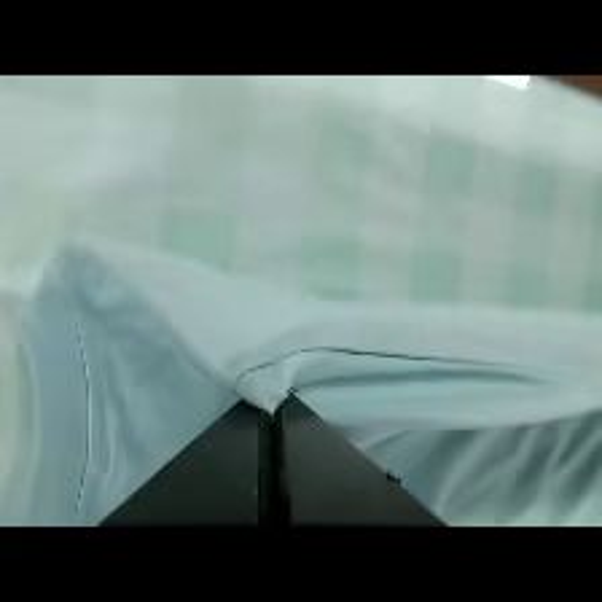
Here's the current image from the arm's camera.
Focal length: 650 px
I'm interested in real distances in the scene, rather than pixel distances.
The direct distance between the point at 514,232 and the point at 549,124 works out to 8 centimeters.
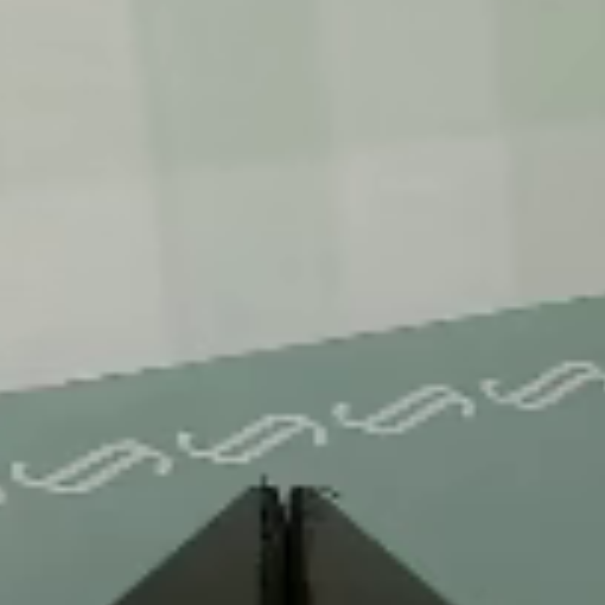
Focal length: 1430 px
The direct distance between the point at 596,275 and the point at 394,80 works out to 7 centimeters.
